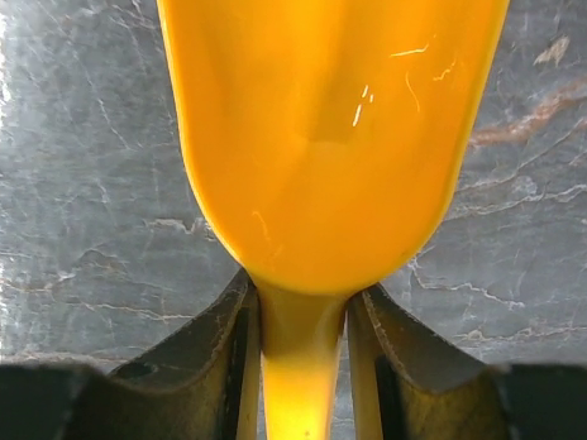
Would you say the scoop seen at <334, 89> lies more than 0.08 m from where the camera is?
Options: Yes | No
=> Yes
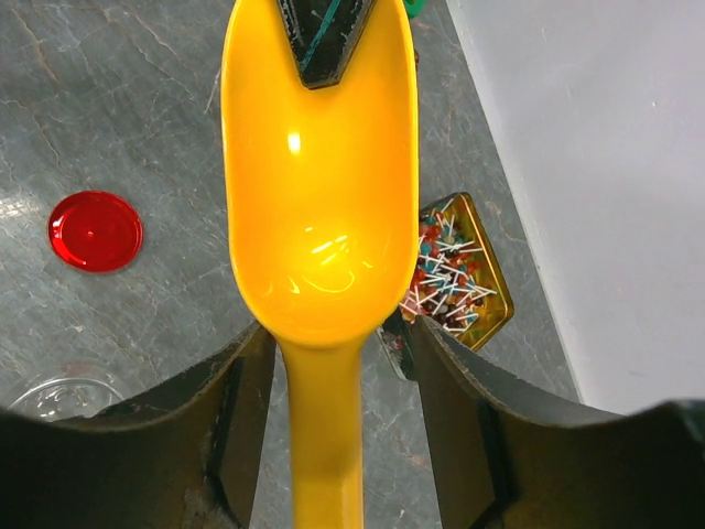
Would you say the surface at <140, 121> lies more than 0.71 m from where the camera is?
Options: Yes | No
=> No
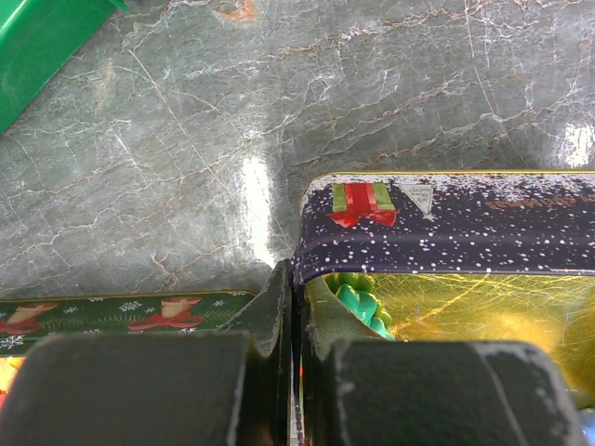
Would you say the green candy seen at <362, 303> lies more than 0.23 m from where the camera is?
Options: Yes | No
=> No
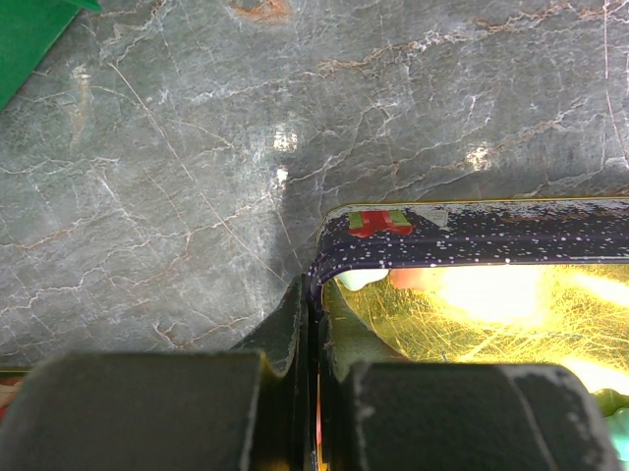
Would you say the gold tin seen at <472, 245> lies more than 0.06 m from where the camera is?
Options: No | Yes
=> Yes
